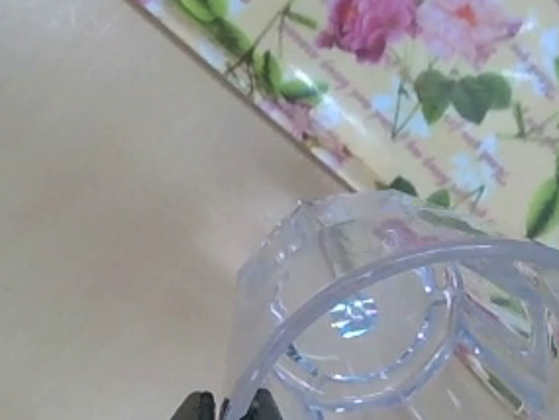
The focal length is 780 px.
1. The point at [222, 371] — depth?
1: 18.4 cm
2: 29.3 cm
2
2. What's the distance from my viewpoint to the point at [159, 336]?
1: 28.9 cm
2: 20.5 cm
1
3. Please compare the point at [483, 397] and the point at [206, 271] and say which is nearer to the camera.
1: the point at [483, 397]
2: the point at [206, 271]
1
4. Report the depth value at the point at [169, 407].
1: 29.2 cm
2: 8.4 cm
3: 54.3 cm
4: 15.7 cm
1
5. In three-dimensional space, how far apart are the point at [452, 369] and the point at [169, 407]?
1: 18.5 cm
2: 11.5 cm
2
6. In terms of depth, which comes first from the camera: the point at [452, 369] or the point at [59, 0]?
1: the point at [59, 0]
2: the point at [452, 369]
2
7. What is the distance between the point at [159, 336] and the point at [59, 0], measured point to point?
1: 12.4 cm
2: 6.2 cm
1
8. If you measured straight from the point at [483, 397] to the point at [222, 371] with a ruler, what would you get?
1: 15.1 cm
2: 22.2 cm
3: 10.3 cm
3
